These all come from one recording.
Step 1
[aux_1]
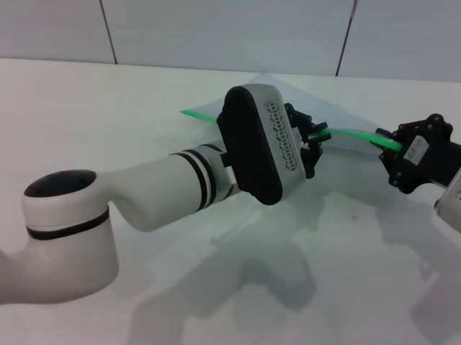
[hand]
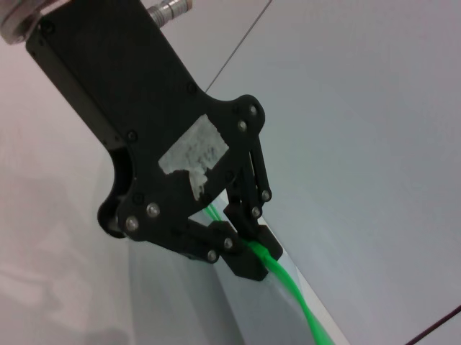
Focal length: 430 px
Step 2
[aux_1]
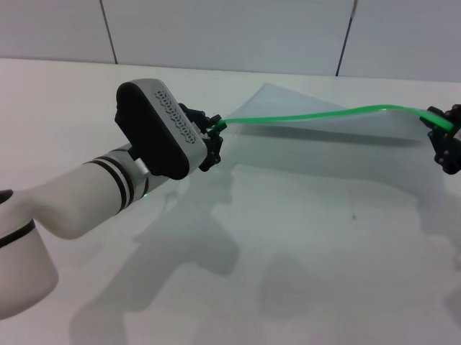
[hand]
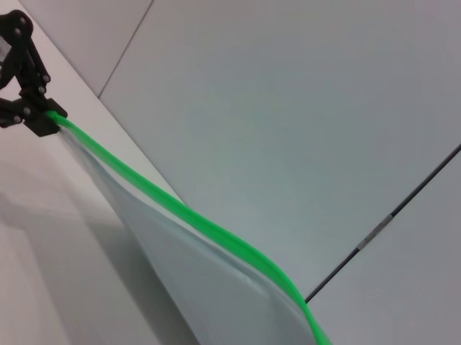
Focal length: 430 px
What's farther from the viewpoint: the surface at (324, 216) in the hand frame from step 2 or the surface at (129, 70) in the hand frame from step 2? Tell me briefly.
The surface at (129, 70) in the hand frame from step 2 is more distant.
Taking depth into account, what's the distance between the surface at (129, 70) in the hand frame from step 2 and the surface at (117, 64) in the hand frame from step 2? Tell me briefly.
Close to 2.4 cm.
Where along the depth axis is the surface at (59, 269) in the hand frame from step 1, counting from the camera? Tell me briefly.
31.3 cm from the camera.
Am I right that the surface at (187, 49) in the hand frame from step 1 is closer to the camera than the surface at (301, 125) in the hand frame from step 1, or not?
No
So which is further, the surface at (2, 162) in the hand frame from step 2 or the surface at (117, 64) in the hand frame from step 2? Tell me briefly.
My answer is the surface at (117, 64) in the hand frame from step 2.
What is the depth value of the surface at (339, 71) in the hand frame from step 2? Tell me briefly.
Close to 43.7 cm.
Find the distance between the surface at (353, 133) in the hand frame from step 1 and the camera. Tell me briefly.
That's 47.1 cm.
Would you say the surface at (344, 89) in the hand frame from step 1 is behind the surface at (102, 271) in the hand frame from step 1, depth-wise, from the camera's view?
Yes
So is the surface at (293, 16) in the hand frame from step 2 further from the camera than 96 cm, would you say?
No
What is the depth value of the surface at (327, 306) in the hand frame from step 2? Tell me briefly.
Its depth is about 44.6 cm.
